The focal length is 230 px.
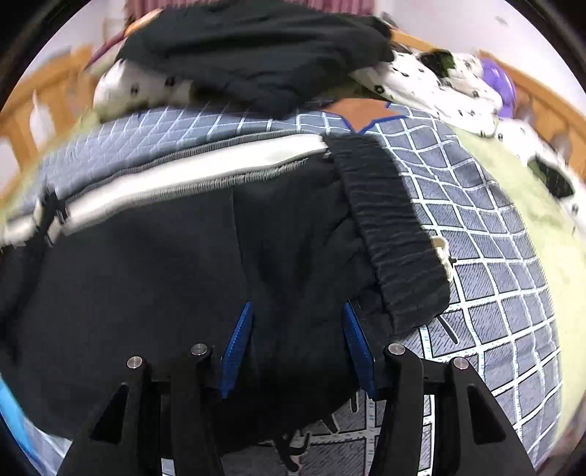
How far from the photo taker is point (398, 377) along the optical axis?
0.060 meters

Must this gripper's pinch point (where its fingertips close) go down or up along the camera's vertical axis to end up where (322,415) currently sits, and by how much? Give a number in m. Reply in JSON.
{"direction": "down", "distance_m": 0.049}

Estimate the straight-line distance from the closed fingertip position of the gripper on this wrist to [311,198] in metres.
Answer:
0.069

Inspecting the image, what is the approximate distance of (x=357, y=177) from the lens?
5.22 inches

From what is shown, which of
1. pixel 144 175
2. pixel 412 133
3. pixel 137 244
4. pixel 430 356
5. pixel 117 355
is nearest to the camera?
pixel 117 355

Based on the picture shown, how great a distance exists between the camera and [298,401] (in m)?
0.092

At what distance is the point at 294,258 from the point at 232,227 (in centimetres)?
4.7

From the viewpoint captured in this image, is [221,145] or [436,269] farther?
[221,145]

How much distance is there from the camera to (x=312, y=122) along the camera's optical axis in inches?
11.76

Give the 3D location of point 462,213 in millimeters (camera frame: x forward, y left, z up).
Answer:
(197, -181, 39)

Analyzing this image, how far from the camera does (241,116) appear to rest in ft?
0.993

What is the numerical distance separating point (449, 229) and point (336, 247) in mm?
143

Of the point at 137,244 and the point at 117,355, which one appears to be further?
the point at 137,244

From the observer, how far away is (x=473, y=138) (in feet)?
1.305

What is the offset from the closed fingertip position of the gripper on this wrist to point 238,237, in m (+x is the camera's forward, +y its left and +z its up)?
(0.010, 0.038, 0.044)

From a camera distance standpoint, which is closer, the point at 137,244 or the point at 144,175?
the point at 137,244

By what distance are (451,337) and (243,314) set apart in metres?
0.135

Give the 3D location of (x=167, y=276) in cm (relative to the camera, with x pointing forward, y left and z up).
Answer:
(12.3, 8.0, -1.6)

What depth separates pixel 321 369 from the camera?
96mm

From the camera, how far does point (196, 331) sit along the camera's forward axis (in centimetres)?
10.8

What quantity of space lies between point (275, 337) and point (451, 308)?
0.125m

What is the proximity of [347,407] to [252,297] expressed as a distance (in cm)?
8.1

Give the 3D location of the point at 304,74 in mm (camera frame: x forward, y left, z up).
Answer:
(265, -12, 263)

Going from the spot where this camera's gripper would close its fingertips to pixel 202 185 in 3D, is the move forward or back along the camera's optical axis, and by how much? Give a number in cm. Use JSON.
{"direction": "forward", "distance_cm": 3.5}

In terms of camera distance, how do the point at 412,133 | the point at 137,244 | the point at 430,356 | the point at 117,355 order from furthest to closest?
the point at 412,133 > the point at 137,244 > the point at 430,356 > the point at 117,355

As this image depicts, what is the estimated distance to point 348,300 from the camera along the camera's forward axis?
107 millimetres

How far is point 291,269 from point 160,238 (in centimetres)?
9.5
